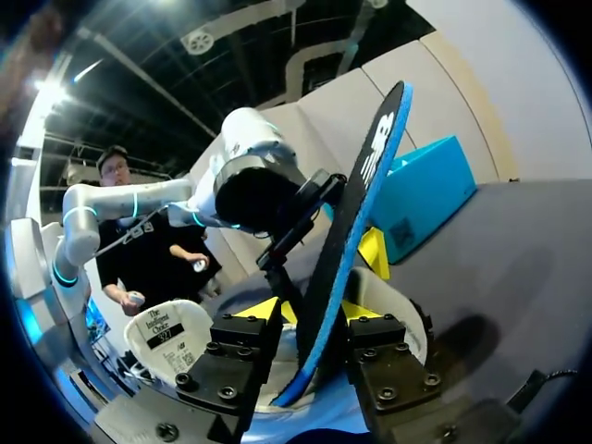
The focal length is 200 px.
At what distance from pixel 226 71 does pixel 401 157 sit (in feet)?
15.375

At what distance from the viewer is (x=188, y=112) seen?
3583mm

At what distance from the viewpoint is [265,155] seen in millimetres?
228

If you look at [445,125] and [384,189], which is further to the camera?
[445,125]

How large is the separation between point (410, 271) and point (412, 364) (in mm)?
244

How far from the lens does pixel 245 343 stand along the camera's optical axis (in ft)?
0.224

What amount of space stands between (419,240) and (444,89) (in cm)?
204.7

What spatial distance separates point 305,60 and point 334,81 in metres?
3.542

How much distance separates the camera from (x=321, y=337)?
77 millimetres

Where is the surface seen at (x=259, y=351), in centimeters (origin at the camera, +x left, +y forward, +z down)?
(2.0, 6.6, 5.0)

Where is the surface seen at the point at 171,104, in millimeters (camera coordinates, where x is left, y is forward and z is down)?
(3180, 2985, -2865)

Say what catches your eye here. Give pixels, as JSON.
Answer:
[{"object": "insole", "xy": [356, 194]}]

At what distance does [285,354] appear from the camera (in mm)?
142

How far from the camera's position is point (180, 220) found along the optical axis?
1.788ft

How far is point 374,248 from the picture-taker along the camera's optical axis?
5.48 inches

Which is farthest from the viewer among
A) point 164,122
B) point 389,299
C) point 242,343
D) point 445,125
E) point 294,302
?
point 164,122

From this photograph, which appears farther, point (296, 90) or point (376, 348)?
point (296, 90)

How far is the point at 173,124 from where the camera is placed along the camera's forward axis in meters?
3.613
